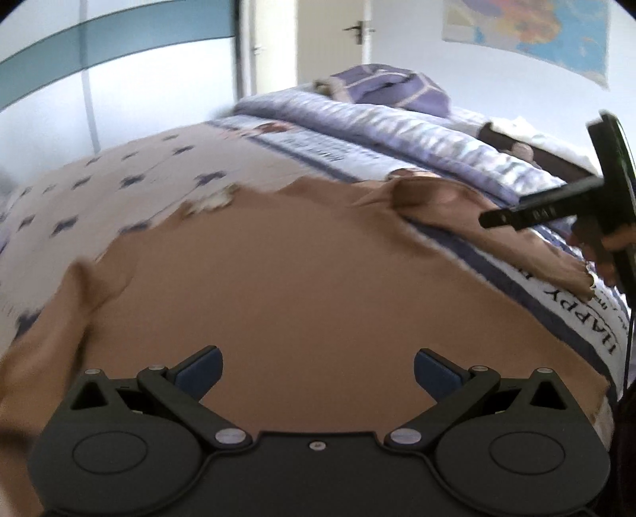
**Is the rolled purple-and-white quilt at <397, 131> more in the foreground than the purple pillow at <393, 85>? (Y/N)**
Y

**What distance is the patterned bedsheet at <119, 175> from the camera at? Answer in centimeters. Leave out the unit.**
59.4

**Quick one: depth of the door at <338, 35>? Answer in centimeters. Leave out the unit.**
162.5

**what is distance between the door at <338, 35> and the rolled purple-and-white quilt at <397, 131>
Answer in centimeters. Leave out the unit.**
177.3

